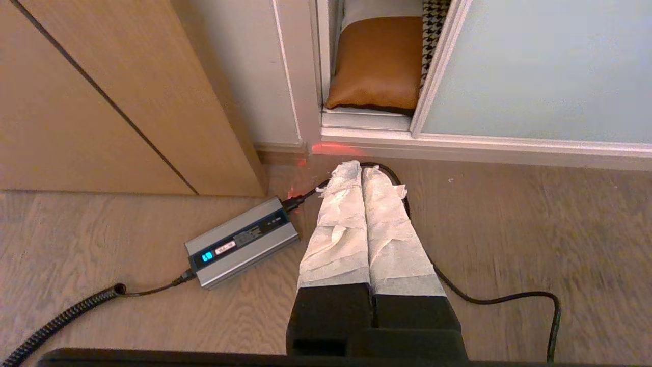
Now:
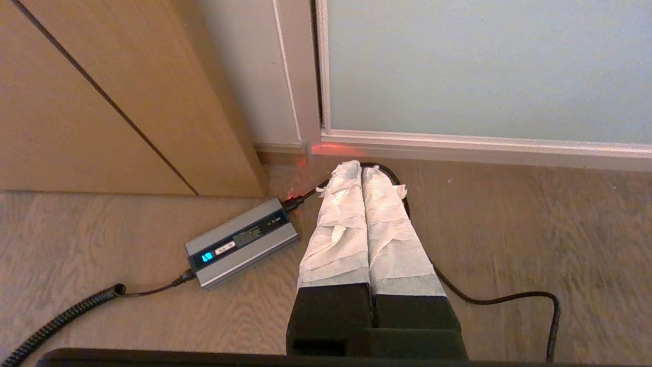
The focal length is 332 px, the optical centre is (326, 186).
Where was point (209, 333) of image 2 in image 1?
[209, 333]
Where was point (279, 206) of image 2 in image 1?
[279, 205]
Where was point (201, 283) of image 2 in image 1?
[202, 283]
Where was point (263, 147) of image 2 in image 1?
[262, 147]
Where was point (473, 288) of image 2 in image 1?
[473, 288]
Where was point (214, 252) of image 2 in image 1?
[214, 251]
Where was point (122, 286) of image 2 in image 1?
[122, 286]
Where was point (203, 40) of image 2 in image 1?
[203, 39]
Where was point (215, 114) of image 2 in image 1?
[215, 114]
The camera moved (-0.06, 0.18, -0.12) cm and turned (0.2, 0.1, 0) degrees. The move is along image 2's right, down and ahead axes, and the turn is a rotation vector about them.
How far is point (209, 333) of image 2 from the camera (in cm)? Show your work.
Match in image 1: (209, 333)
Lens distortion: small
Corrected for the turn = (209, 333) rotated by (-0.2, -0.1, 0) degrees = (208, 334)
Shift in x = 208 - 209 = -1 px, too small to triangulate
Estimated depth ≈ 67.6 cm
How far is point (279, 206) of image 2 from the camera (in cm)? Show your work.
Match in image 1: (279, 205)
Lens distortion: small
Corrected for the turn = (279, 205) rotated by (-0.2, -0.1, 0) degrees = (278, 206)
Shift in x = 278 - 279 = -1 px, too small to triangulate
Estimated depth ≈ 73.2 cm
